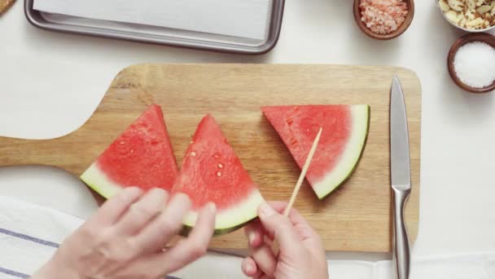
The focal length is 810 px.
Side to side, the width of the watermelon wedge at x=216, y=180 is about 7.8 centimeters.
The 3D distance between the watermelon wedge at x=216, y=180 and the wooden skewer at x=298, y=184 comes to 8.5 centimeters.
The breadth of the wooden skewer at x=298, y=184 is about 0.5 centimeters.
